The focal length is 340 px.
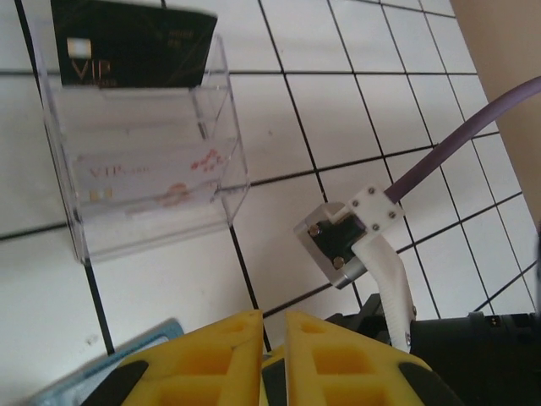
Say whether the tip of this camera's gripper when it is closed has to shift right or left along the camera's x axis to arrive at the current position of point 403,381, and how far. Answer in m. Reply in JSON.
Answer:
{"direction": "right", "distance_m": 0.022}

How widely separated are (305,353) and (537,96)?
626 mm

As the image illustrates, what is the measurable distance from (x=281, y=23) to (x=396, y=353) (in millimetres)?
342

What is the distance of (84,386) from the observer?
0.614 ft

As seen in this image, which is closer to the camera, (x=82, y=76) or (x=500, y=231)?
(x=82, y=76)

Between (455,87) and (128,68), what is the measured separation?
1.529ft

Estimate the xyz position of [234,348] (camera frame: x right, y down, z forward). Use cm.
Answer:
(-0.7, 3.0, 6.9)

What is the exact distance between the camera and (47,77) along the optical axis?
0.705 ft

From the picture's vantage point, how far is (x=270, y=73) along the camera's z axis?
1.022 ft

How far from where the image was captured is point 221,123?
273mm

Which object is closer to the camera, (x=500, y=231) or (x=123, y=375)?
(x=123, y=375)

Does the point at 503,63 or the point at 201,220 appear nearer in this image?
the point at 201,220

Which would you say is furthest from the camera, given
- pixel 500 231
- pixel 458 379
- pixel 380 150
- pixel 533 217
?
pixel 533 217

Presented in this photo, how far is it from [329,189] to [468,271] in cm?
22.1

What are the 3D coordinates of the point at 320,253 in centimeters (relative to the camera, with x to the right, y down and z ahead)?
(2.6, 2.4, 16.5)

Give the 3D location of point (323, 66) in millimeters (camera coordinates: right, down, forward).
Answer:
(57, -146, 351)

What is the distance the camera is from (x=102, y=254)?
0.207m

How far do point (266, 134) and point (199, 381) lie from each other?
0.253 meters

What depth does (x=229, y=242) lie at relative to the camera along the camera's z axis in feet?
0.826

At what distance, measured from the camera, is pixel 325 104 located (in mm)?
339

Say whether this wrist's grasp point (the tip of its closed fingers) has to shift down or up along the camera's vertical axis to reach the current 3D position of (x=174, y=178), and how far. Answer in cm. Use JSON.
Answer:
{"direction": "up", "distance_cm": 5.1}

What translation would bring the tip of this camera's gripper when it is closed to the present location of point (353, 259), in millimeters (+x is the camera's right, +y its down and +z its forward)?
(39, -9, 65)

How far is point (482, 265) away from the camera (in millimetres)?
414

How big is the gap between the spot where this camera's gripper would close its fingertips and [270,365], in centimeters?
9.7

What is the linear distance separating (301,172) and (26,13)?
0.228m

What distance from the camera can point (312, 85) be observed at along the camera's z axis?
0.336m

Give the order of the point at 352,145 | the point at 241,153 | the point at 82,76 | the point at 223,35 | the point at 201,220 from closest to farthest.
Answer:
1. the point at 82,76
2. the point at 201,220
3. the point at 241,153
4. the point at 223,35
5. the point at 352,145
